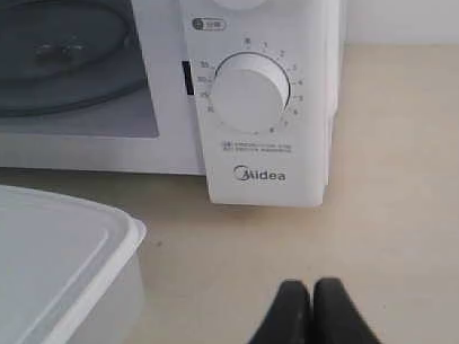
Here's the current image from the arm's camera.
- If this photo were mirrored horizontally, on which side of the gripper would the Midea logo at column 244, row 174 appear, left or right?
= right
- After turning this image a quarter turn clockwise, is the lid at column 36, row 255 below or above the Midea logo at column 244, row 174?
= above
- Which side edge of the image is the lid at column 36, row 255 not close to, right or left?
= right
